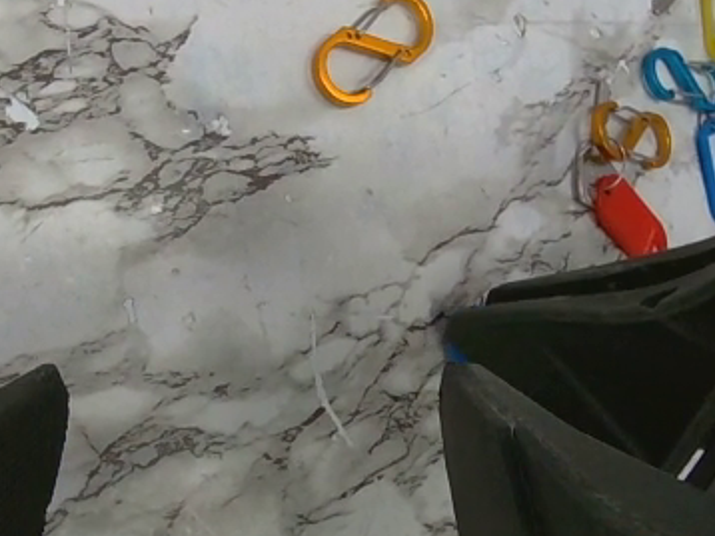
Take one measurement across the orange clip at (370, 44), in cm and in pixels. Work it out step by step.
Real span ≈ 2.0 cm
Opposite edges: (353, 24), (391, 69)
Span in pixels = √((391 − 353)² + (69 − 24)²) = 59 px
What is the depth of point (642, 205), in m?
0.310
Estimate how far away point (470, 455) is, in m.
0.127
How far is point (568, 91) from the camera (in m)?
0.298
